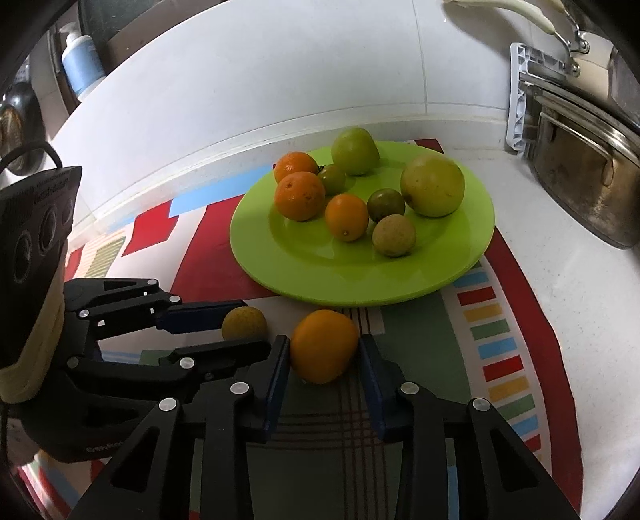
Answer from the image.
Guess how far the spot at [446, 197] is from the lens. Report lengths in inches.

5.8 inches.

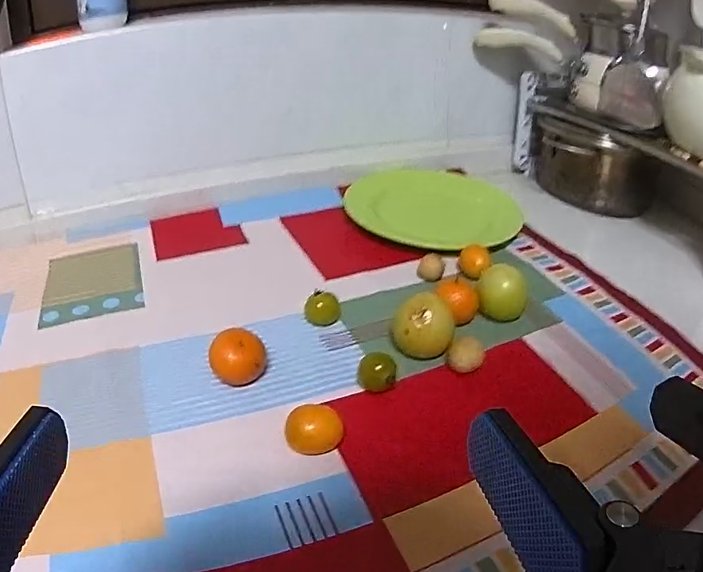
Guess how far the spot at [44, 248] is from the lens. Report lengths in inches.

19.6 inches.

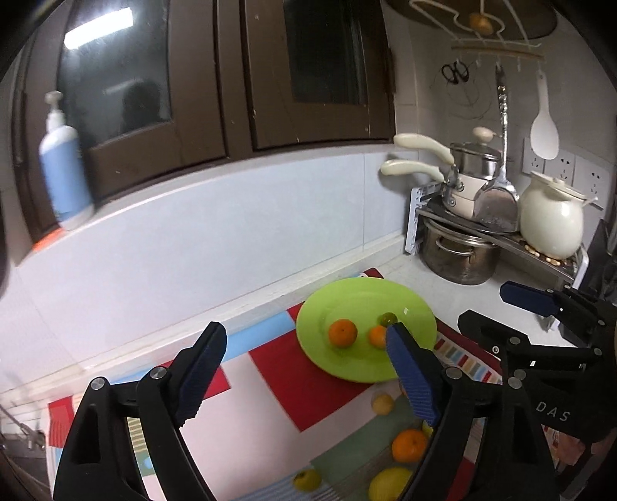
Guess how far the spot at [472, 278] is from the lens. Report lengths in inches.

16.0 inches.

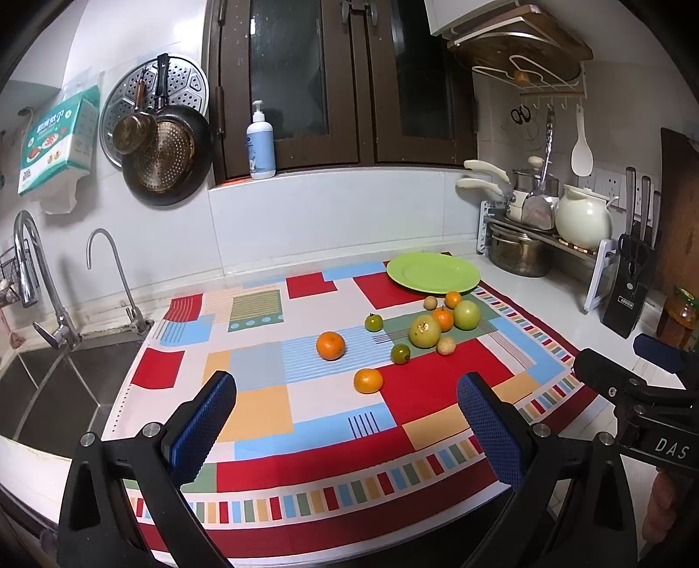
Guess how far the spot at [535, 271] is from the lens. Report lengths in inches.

23.0 inches.

